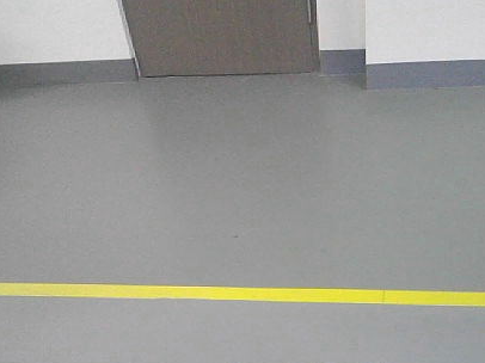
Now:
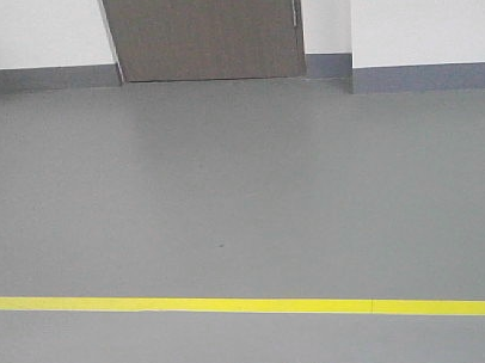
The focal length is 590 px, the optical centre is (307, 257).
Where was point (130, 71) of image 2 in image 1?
[147, 66]
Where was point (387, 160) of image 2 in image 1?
[399, 155]
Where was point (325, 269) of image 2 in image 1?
[336, 260]
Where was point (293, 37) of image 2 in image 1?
[307, 34]
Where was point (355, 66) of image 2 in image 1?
[368, 62]
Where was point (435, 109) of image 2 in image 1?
[447, 105]
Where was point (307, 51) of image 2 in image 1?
[321, 48]
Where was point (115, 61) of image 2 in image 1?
[132, 56]
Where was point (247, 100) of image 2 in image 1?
[262, 96]
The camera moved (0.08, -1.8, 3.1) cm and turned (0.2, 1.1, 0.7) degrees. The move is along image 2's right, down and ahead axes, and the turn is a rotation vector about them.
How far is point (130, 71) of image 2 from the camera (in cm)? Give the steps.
In image 1: (147, 66)
Lens distortion: small
Without the rotation = (147, 66) rotated by (-0.2, -1.1, -0.7) degrees = (133, 69)
Parallax in x = 133 − 130 = 3 px, too small to triangulate
Depth ≈ 291.5 cm
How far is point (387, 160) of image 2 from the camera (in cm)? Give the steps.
In image 1: (399, 155)
Lens distortion: small
Without the rotation = (399, 155) rotated by (-0.2, -1.1, -0.7) degrees = (386, 156)
Parallax in y = 156 − 160 = -4 px, too small to triangulate
Depth ≈ 204.1 cm
